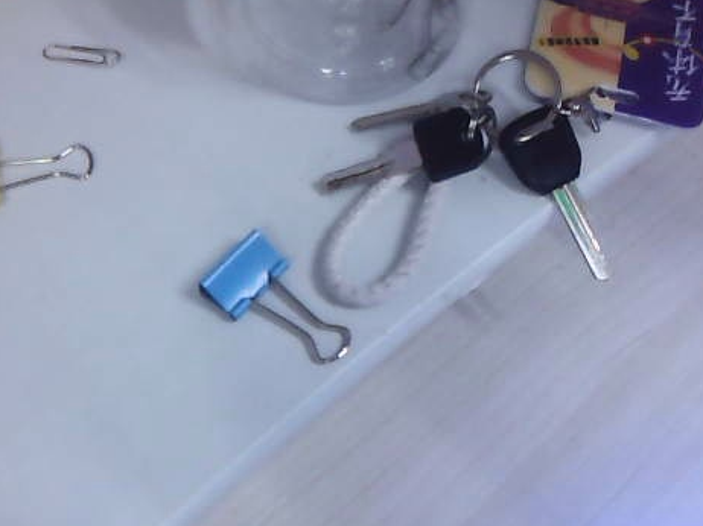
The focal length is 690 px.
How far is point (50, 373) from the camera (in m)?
0.21
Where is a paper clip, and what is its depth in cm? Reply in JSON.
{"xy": [84, 55], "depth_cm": 24.8}
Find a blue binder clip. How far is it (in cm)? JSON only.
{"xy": [242, 274], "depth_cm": 21.4}
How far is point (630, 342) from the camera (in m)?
0.29
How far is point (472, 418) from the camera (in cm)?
27.4
